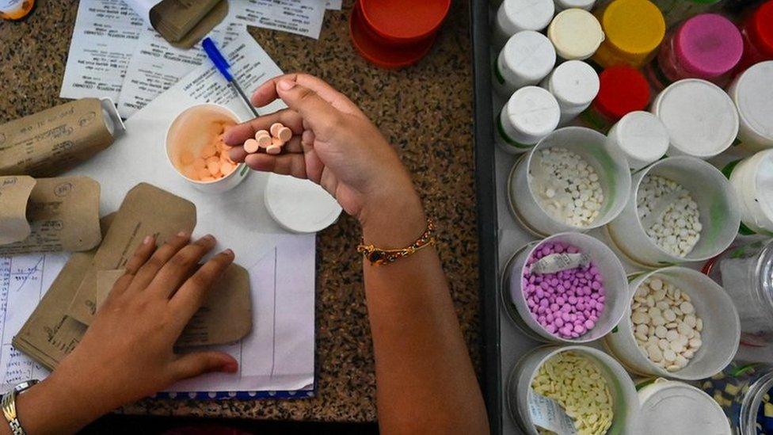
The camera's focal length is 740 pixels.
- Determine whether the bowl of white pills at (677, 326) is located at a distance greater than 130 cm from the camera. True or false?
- False
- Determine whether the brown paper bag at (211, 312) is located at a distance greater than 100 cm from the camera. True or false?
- False
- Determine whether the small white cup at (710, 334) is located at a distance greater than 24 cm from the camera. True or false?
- True
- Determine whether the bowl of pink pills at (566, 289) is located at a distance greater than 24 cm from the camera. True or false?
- True
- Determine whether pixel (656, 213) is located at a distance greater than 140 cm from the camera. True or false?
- False
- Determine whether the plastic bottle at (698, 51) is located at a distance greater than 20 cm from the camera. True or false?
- True
